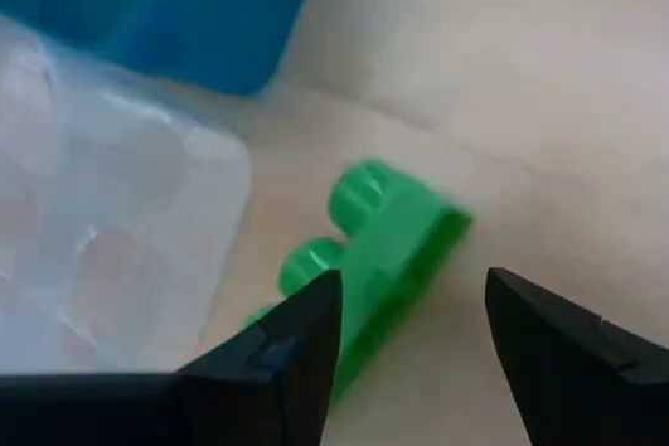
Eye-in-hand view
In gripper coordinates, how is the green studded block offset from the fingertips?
You'd move 1.1 centimetres to the left, 0.1 centimetres up and 1.3 centimetres forward.
